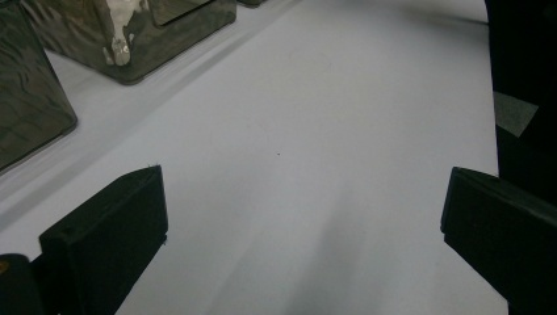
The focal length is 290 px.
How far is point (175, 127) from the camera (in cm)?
19.1
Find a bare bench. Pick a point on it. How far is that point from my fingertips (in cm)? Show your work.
Where the fingertips would meet: pixel (302, 176), depth ≈ 11.4 cm
Bare bench: pixel (315, 131), depth ≈ 20.6 cm
Ahead = object depth − fingertip depth = 20.6 − 11.4 = 9.2 cm
Right of the fingertips ≈ 1.7 cm
Down from the fingertips ≈ -2.6 cm
Straight-line distance = √(ahead² + right² + down²) = √(9.2² + 1.7² + (-2.6)²) = 9.7 cm
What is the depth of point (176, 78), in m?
0.226
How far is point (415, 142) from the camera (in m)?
0.213
